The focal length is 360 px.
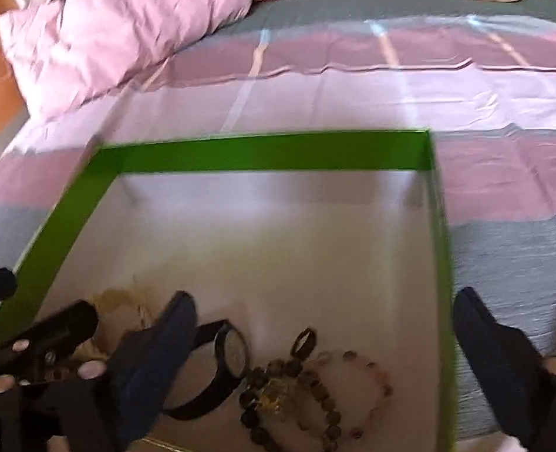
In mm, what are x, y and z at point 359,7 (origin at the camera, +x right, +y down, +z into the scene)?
(159, -456, 646)

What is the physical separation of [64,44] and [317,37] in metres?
0.49

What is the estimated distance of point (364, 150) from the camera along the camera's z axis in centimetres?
23.8

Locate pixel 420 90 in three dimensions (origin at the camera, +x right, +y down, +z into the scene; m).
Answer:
(0.166, -0.159, 0.382)

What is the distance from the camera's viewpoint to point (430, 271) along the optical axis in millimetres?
227

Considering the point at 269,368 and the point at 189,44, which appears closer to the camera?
the point at 269,368

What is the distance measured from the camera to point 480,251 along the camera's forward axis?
228 millimetres

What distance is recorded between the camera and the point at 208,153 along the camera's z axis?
0.890 feet

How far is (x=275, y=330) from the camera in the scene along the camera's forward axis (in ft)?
0.75

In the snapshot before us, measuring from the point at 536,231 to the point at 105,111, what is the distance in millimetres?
597

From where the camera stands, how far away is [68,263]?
26.3 centimetres

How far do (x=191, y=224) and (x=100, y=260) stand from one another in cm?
9.3

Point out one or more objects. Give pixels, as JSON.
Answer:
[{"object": "pale bead bracelet", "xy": [368, 390]}, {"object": "black watch", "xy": [215, 372]}]

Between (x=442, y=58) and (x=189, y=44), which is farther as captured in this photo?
(x=189, y=44)

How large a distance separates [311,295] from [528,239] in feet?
0.55

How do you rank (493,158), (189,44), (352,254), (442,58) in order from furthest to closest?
(189,44) > (442,58) > (493,158) > (352,254)

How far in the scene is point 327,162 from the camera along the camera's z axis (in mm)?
253

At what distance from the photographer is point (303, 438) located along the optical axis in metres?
0.18
